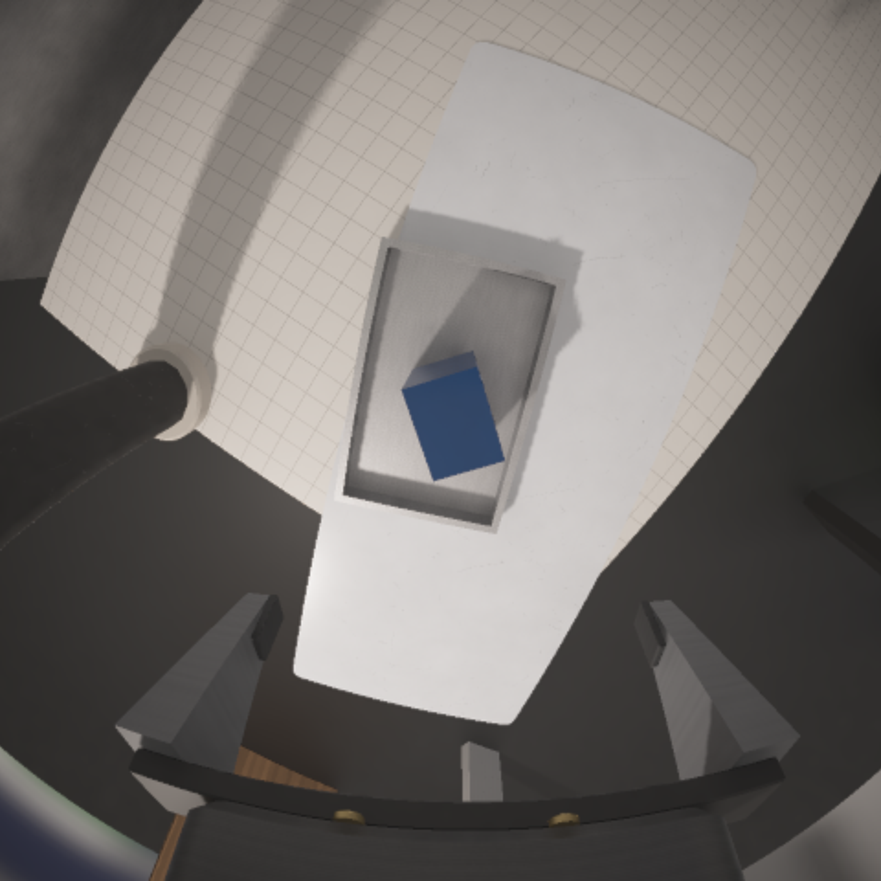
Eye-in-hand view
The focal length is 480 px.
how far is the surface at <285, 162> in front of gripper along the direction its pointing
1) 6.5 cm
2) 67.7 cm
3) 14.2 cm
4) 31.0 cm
4

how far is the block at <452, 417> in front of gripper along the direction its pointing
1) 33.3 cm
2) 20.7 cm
2

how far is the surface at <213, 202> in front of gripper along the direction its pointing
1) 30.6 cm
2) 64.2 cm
1

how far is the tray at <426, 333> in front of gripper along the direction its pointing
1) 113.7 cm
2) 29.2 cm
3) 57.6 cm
2

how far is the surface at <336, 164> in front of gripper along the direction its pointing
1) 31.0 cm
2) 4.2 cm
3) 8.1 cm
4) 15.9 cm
1

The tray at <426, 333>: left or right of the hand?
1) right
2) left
2

